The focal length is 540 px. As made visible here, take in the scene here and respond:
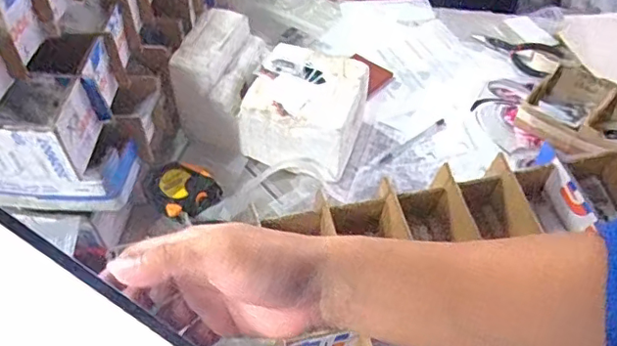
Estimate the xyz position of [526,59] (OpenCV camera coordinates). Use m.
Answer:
(0.373, -0.196, 0.933)

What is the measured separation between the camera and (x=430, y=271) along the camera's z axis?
332mm

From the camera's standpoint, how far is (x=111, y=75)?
1.955 ft

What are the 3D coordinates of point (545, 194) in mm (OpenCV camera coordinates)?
(311, 28, 717)

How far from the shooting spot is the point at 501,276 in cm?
33.1

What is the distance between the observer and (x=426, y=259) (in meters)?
0.338

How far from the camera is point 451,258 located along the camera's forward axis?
0.342 metres

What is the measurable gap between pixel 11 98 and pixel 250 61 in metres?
0.312

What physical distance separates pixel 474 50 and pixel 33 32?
714 mm

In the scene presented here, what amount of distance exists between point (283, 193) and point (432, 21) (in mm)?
486

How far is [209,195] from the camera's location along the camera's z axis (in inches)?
27.43

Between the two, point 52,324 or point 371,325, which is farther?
point 371,325

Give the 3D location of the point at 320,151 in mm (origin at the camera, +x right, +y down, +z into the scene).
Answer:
(16, -27, 699)

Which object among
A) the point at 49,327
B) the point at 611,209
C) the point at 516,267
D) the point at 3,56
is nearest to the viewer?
the point at 49,327

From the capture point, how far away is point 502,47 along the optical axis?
3.124 ft

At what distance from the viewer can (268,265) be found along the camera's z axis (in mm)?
298

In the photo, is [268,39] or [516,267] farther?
[268,39]

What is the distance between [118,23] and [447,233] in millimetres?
456

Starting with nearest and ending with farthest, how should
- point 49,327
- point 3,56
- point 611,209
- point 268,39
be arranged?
point 49,327 → point 3,56 → point 611,209 → point 268,39

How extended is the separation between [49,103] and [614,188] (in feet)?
2.154

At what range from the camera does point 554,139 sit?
0.776 meters

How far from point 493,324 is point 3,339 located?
27.2 cm

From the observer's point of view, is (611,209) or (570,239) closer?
(570,239)
